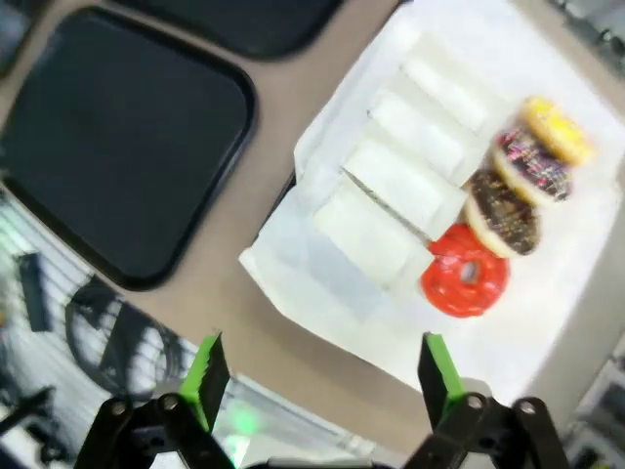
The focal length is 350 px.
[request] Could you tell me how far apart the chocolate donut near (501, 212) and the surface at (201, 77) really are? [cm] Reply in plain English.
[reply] The distance from the chocolate donut near (501, 212) to the surface at (201, 77) is 32.4 centimeters.
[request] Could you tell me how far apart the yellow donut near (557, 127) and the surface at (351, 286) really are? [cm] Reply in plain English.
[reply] The distance from the yellow donut near (557, 127) to the surface at (351, 286) is 25.3 centimeters.
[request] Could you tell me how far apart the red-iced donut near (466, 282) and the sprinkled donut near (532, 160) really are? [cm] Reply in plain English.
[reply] The distance from the red-iced donut near (466, 282) to the sprinkled donut near (532, 160) is 13.0 centimeters.
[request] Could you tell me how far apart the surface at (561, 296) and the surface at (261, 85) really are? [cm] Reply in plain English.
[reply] The distance from the surface at (561, 296) to the surface at (261, 85) is 39.1 centimeters.
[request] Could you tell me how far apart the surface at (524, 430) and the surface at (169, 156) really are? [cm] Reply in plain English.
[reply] The distance from the surface at (524, 430) to the surface at (169, 156) is 36.8 centimeters.
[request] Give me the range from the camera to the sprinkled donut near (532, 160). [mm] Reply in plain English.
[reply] The sprinkled donut near (532, 160) has a depth from the camera of 269 millimeters.
